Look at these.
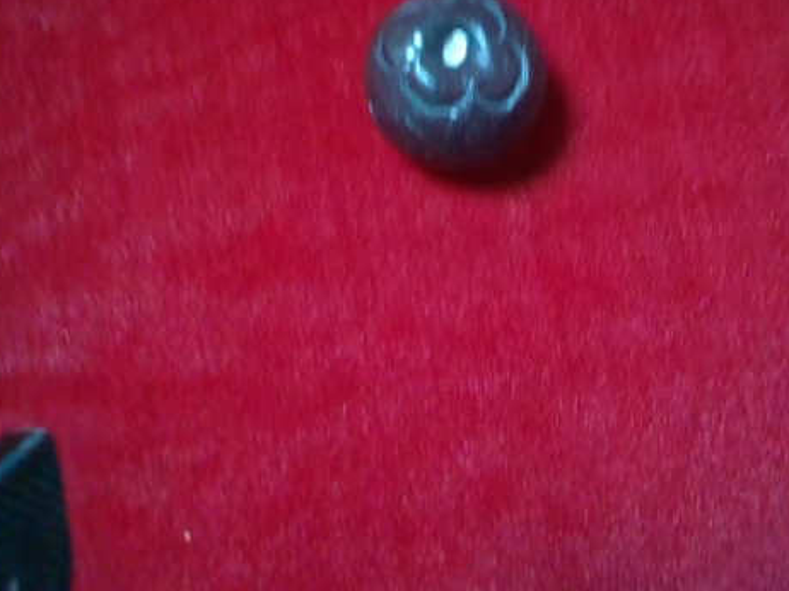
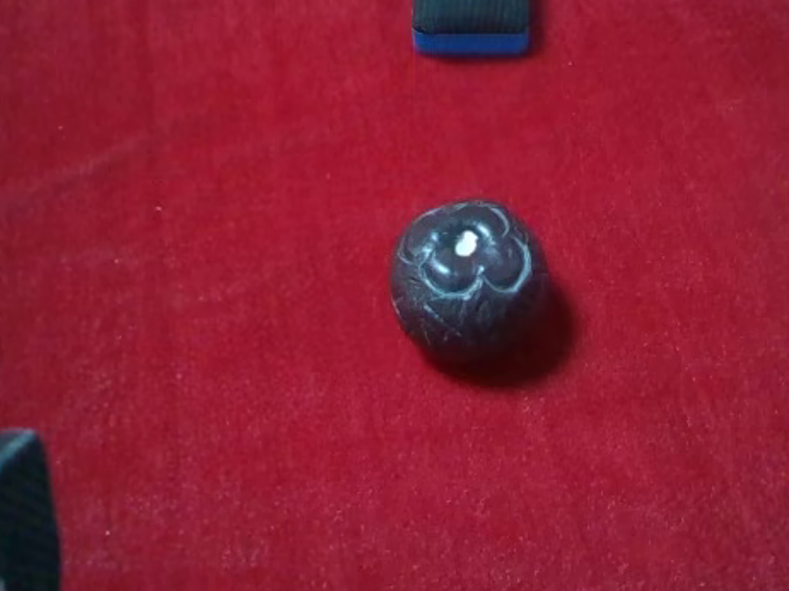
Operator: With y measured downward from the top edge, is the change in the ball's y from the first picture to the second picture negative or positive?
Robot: positive
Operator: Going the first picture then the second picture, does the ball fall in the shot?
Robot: yes
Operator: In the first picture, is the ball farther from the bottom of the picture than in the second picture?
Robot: yes
